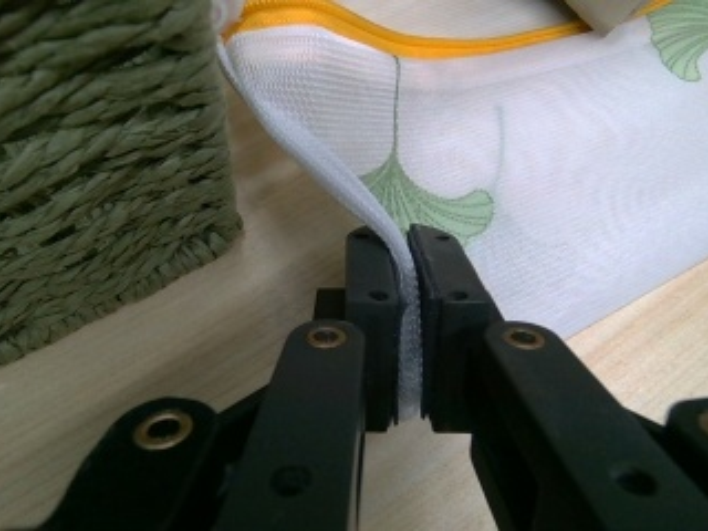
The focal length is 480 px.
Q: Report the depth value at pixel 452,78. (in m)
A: 0.143 m
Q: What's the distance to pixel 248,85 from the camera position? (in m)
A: 0.107 m
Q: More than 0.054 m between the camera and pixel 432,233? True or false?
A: true
